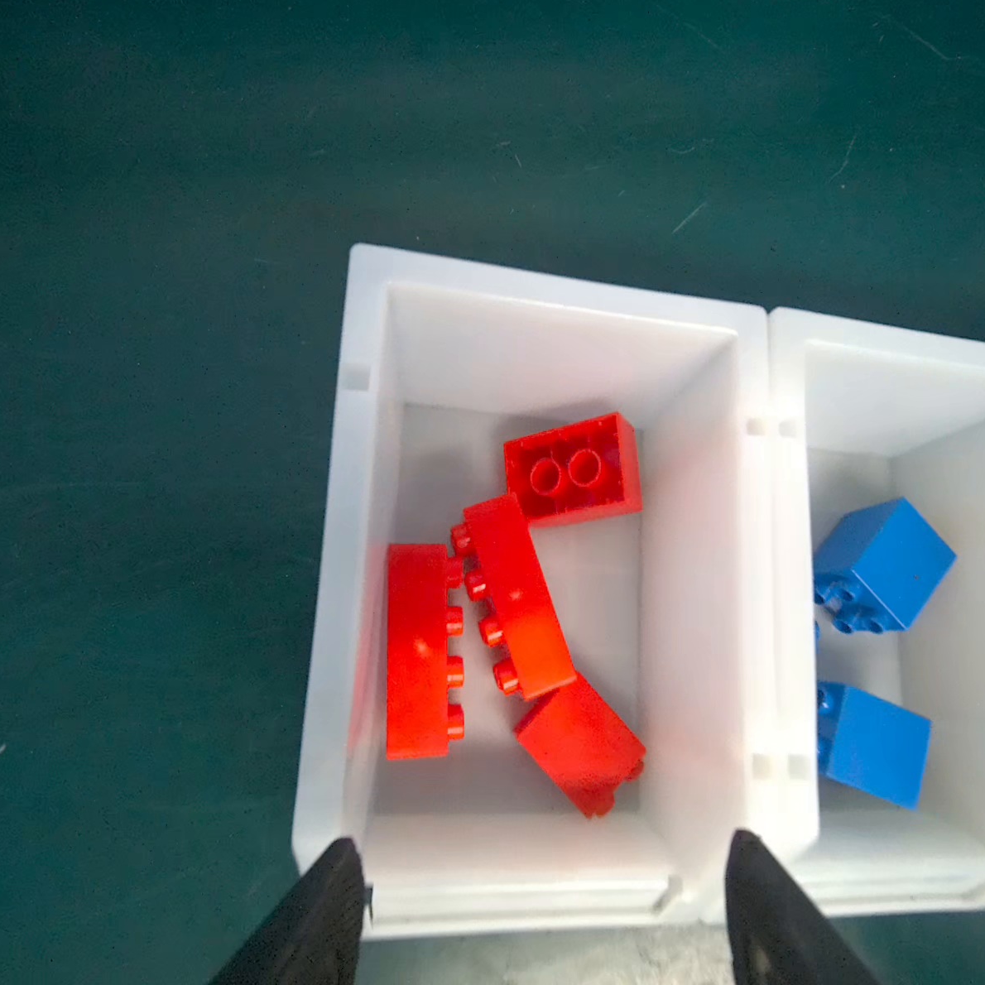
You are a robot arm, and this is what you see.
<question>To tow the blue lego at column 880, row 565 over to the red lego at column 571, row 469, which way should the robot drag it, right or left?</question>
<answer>left</answer>
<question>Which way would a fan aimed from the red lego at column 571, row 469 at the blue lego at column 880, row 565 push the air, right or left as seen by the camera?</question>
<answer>right</answer>
